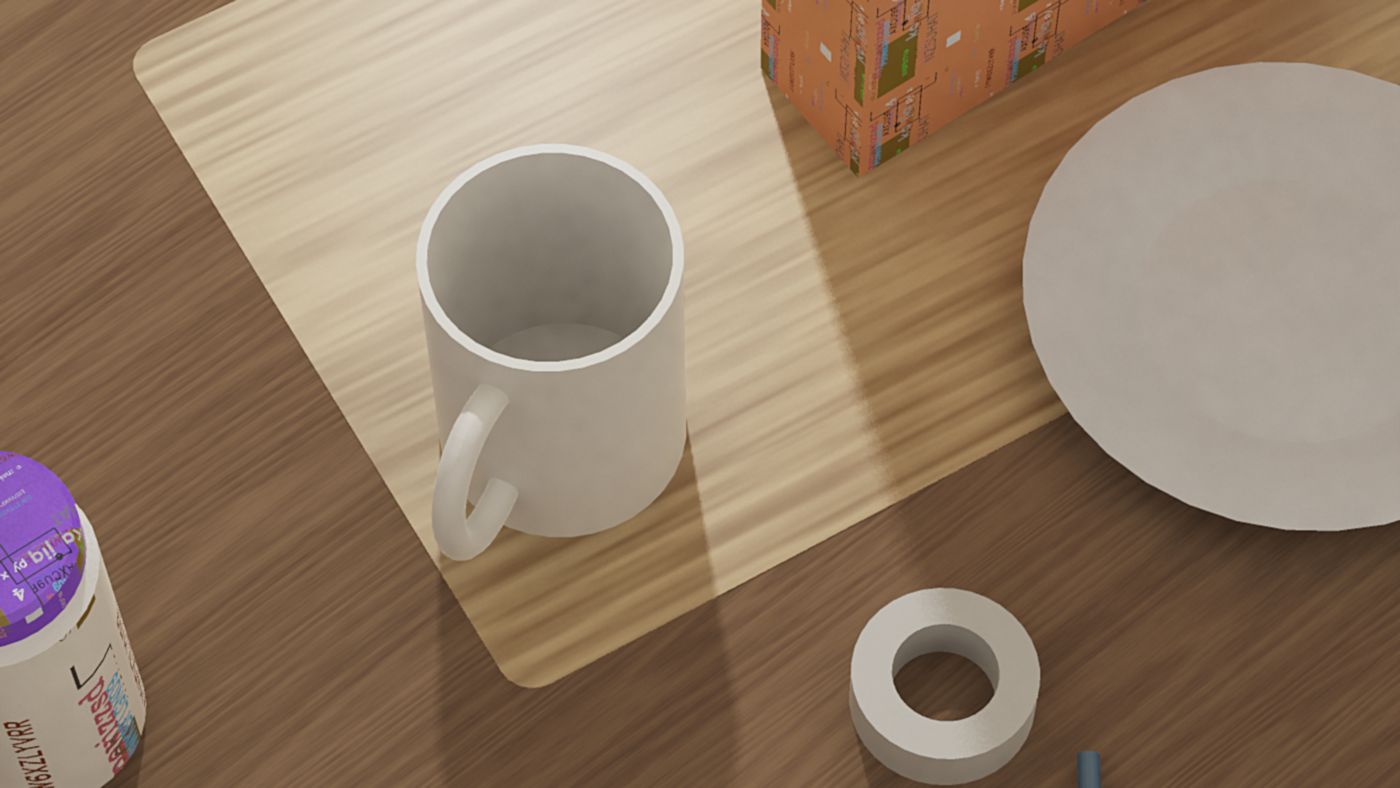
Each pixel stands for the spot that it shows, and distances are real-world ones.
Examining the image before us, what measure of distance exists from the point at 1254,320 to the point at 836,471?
143mm

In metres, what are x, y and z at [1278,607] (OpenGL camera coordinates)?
(0.176, -0.065, -1.120)

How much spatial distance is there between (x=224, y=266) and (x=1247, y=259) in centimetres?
32.8

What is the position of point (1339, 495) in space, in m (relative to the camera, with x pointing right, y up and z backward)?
(0.195, -0.031, -1.123)

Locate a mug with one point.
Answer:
[552,296]

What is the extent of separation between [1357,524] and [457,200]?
0.289 m

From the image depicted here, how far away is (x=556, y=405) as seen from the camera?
1.061 meters

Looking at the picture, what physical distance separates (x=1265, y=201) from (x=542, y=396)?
0.886ft

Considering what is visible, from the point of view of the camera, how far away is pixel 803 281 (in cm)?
117.7

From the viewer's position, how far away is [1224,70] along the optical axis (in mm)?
1197

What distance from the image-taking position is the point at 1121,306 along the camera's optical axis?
3.820ft

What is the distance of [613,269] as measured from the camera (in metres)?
1.129

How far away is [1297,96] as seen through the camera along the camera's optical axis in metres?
1.195

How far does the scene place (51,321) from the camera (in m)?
1.172

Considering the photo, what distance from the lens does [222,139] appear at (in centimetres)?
120.5

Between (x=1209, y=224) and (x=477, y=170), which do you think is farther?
(x=1209, y=224)

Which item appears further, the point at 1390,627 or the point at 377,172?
the point at 377,172

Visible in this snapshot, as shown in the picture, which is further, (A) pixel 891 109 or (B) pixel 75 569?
(A) pixel 891 109
